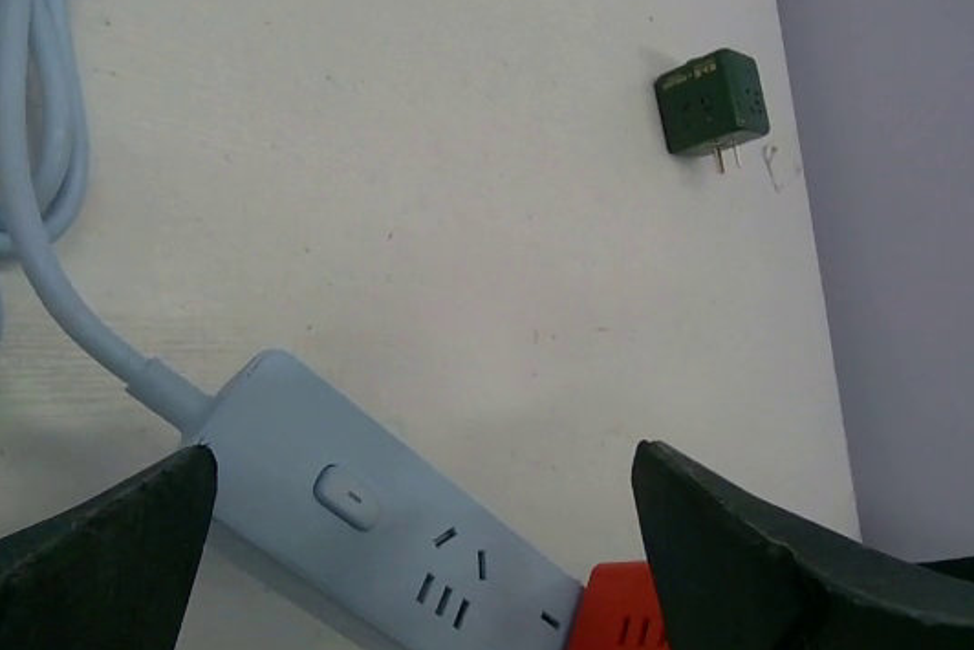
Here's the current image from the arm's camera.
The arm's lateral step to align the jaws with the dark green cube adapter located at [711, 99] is 7.0 inches right.
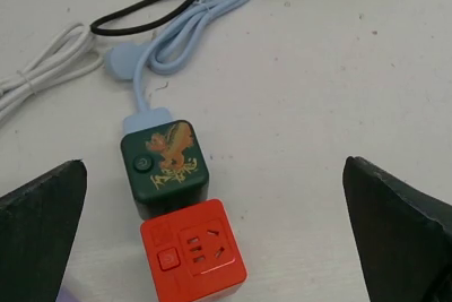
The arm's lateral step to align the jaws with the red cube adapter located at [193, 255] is 0.9 inches left.
